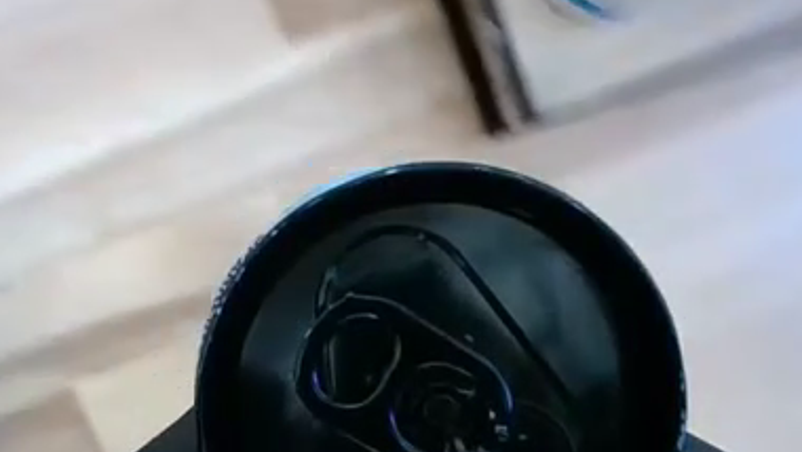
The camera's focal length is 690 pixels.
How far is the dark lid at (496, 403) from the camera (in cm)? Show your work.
True size ≈ 5.5 cm
Edge pixels: (197, 403), (682, 403)
Size in pixels = 682 - 197 = 485 px
Depth = focal length × true size / size in pixels = 690 × 5.5 / 485 = 7.8 cm
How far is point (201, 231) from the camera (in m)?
0.276
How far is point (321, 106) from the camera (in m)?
0.278
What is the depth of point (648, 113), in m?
0.301
